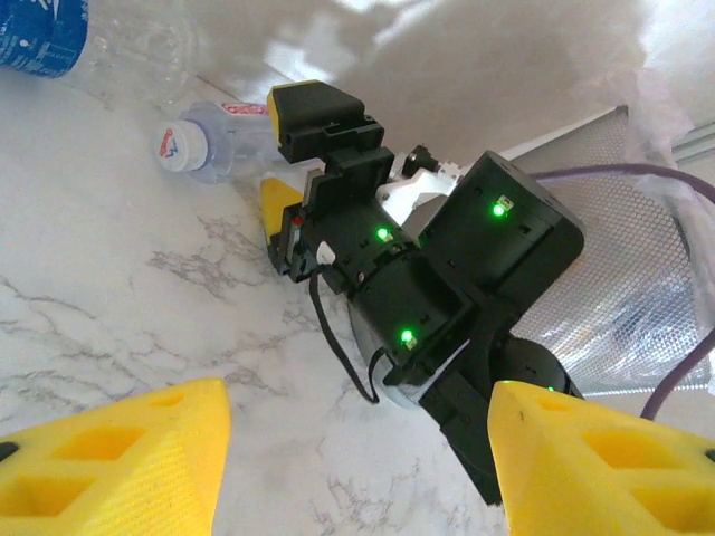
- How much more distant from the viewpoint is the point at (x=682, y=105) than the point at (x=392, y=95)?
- 4.1 inches.
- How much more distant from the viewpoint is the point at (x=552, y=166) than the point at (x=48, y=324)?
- 5.1 inches.
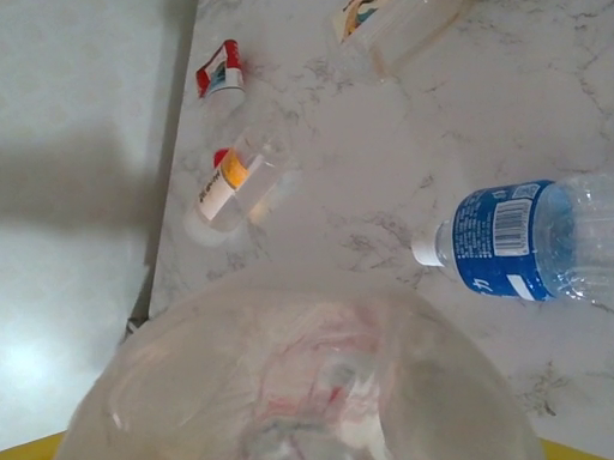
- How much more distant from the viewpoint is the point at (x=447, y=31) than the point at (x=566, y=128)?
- 2.8 inches.
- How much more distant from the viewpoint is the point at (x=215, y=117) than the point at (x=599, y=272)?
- 14.0 inches.
